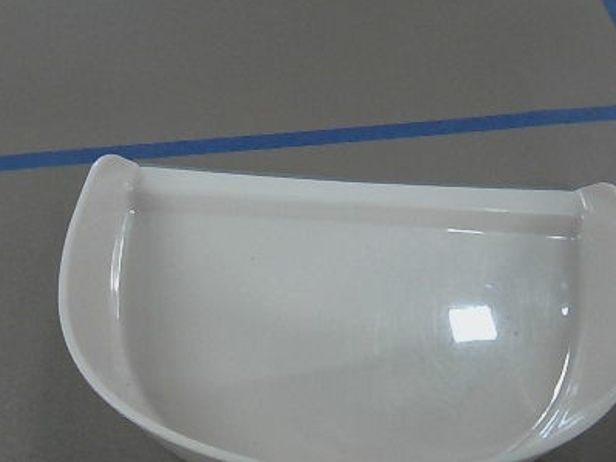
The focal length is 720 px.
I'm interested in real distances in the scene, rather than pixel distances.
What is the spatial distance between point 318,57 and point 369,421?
213mm

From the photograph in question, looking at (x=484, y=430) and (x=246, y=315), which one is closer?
(x=484, y=430)

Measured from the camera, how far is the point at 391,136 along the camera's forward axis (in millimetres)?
370

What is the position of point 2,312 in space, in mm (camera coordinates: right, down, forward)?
(-132, 35, 314)

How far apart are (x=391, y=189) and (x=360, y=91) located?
0.274ft

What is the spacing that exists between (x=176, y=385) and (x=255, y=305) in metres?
0.046

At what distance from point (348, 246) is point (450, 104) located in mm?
114

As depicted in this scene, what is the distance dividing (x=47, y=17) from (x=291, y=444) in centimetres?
29.3

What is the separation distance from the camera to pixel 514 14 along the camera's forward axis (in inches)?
16.74

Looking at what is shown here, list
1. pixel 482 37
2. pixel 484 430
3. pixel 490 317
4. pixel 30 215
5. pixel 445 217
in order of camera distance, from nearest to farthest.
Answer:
pixel 484 430
pixel 490 317
pixel 445 217
pixel 30 215
pixel 482 37

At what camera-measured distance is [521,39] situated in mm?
412

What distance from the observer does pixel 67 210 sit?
34.6 cm

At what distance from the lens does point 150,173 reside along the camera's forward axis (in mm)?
337

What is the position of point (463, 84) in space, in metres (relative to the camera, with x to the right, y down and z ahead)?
(0.085, -0.079, 0.391)

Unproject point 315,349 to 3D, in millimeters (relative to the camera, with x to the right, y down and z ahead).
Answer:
(3, 49, 295)

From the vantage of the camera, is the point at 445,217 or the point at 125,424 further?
the point at 445,217

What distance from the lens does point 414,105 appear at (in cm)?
38.3

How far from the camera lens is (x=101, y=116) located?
38.1 cm

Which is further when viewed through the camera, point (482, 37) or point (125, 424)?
point (482, 37)

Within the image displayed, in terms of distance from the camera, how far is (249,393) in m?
0.286

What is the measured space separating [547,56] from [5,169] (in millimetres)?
294

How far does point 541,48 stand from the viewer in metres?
0.407

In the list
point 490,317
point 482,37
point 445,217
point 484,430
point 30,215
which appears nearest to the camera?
point 484,430
